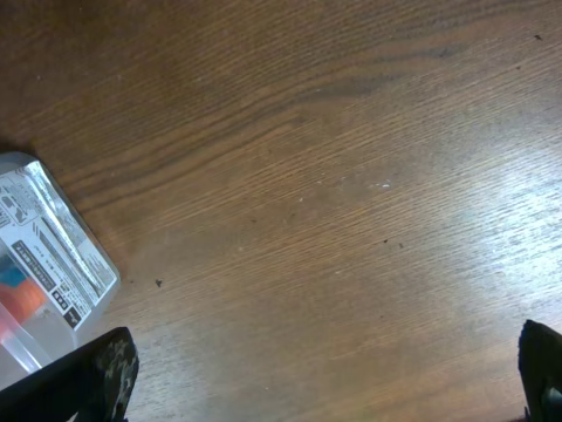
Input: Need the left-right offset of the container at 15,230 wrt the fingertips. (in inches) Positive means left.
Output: +6.1
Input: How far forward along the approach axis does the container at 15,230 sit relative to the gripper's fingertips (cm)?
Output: 10.2
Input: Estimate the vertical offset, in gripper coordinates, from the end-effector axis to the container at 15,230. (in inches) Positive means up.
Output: -0.8
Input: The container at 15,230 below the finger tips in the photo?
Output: no
